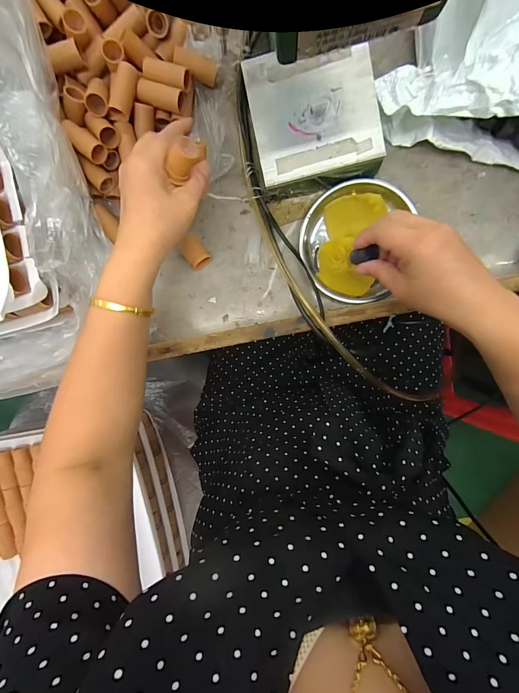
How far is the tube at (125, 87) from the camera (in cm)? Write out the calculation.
Opposite edges: (127, 62), (115, 120)
Real size ~ 6.1 cm
Size in pixels = sqrt((127 - 115)**2 + (120 - 62)**2) = 59 px
Focal length ~ 300 px
Depth = focal length * real size / size in pixels = 300 * 6.1 / 59 = 31.0 cm
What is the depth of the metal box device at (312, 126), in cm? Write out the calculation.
Opposite edges: (271, 53), (291, 193)
Real size ~ 14.9 cm
Size in pixels = sqrt((291 - 271)**2 + (193 - 53)**2) = 141 px
Depth = focal length * real size / size in pixels = 300 * 14.9 / 141 = 31.7 cm
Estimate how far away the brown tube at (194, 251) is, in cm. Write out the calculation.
Opposite edges: (183, 237), (205, 266)
Real size ~ 4.3 cm
Size in pixels = sqrt((205 - 183)**2 + (266 - 237)**2) = 36 px
Depth = focal length * real size / size in pixels = 300 * 4.3 / 36 = 35.8 cm
